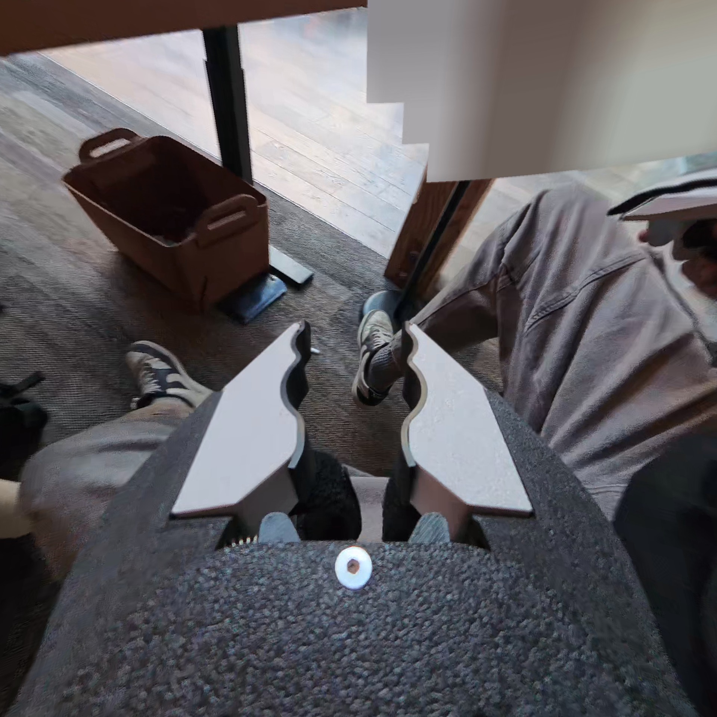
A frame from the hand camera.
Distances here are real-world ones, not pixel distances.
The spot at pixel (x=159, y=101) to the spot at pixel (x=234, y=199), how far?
About 128.3 centimeters.
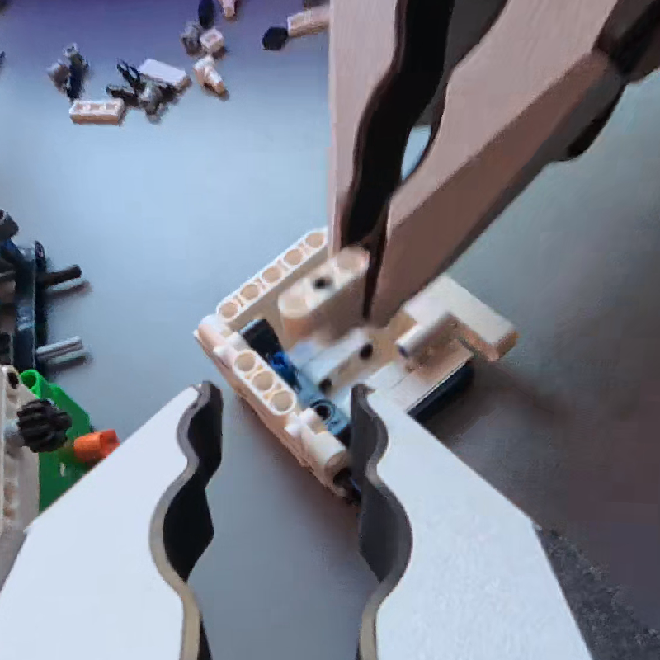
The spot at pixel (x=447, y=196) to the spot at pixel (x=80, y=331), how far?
About 14.6 centimeters.
